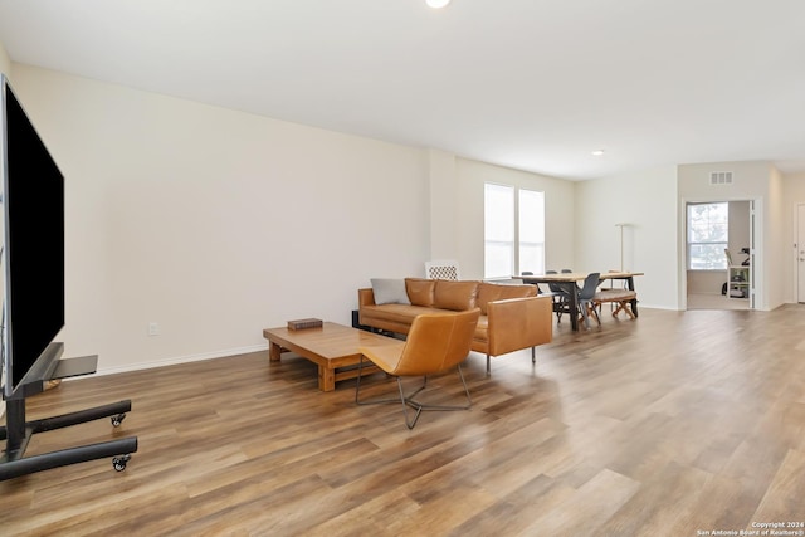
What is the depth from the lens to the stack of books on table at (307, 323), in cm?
455.9
